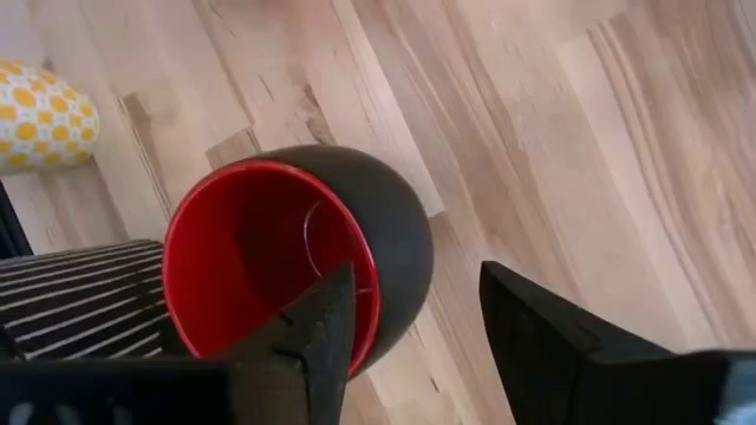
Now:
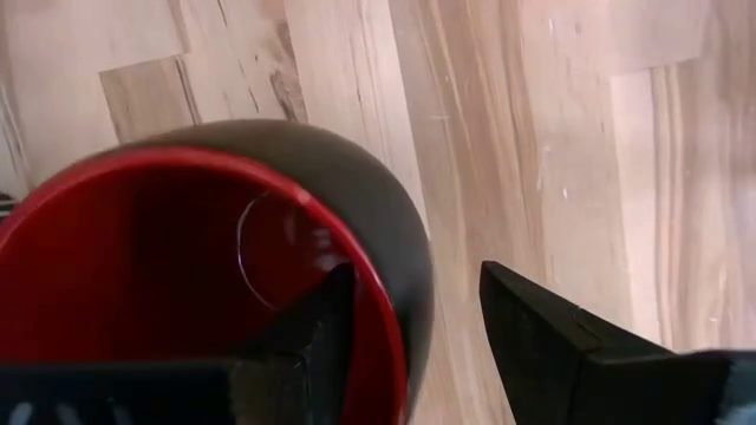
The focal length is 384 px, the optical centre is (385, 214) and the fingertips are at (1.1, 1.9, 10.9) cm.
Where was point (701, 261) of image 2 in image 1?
[691, 173]
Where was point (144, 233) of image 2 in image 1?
[242, 233]
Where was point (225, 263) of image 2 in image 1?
[299, 262]
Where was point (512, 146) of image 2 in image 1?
[490, 125]
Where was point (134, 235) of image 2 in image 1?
[236, 234]
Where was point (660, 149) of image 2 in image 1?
[618, 89]
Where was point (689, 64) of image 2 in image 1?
[620, 17]
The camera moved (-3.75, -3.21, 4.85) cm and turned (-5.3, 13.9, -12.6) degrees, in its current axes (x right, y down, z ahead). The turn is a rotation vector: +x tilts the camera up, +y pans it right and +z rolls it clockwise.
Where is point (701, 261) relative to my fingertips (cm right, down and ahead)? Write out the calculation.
In image 1: (691, 173)
Lens distortion: small
Without the rotation = (691, 173) rotated by (5.3, -13.9, 12.6) degrees = (568, 195)
Disparity in x = 568 − 701 = -133 px
Pixels from centre = 568 − 385 = 183 px
Depth = (focal length × move right − pixels from centre × move ahead) ÷ disparity = (384 × (-3.75) − 183 × 4.85) ÷ (-133) = (-1440 − 887.55) ÷ (-133) = -2327.55 ÷ (-133) = 17.5 cm
Right of the camera ≈ 14.6 cm
Down from the camera ≈ 2.2 cm
From the fingertips = (right, down, depth) − fingertips = (14.6, 2.2, 17.5) − (1.1, 1.9, 10.9) = (13.5, 0.3, 6.6) cm
Between the fingers? no
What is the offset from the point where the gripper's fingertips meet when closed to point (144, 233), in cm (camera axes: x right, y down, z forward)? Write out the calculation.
In image 1: (242, 233)
Lens distortion: small
Without the rotation = (242, 233) rotated by (5.3, -13.9, 12.6) degrees = (126, 150)
Disparity in y = 150 − 233 = -83 px
Pixels from centre = 150 − 214 = -64 px
Depth = (focal length × move down − pixels from centre × move ahead) ÷ disparity = (384 × (-3.21) − (-64) × 4.85) ÷ (-83) = (-1232.64 − (-310.4)) ÷ (-83) = -922.24 ÷ (-83) = 11.1 cm
Right of the camera = (x − centre x) × depth ÷ focal length = (144 − 385) × 11.1 ÷ 384 = -7.0 cm
Down from the camera = (y − centre y) × depth ÷ focal length = (233 − 214) × 11.1 ÷ 384 = 0.5 cm
From the fingertips = (right, down, depth) − fingertips = (-7.0, 0.5, 11.1) − (1.1, 1.9, 10.9) = (-8.1, -1.4, 0.2) cm
Between the fingers? no
